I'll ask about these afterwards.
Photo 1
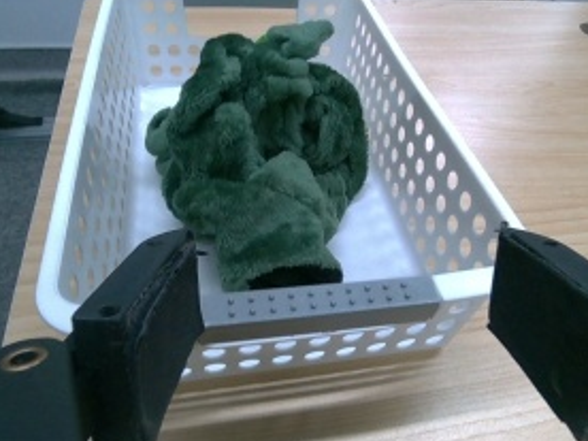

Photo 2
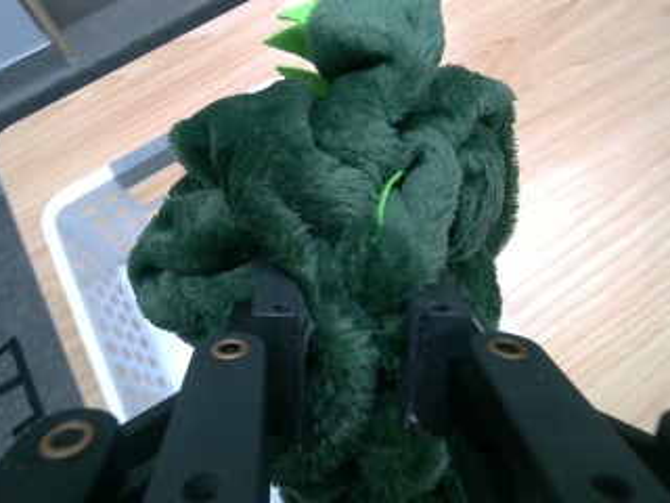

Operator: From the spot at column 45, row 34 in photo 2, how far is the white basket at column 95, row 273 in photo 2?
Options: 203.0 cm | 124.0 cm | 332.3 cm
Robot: 124.0 cm
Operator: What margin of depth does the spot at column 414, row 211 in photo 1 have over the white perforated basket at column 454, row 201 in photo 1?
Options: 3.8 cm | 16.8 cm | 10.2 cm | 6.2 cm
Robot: 3.8 cm
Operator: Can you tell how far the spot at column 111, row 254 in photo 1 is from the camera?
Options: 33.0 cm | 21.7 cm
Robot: 21.7 cm
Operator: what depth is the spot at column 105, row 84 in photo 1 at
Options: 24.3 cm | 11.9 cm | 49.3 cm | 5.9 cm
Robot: 24.3 cm
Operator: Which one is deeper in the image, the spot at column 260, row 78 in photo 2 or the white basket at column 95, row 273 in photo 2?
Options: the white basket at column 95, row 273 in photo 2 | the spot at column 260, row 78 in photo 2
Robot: the spot at column 260, row 78 in photo 2
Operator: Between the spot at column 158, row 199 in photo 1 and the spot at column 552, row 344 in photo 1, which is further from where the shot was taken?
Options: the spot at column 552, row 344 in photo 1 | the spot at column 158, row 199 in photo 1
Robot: the spot at column 158, row 199 in photo 1
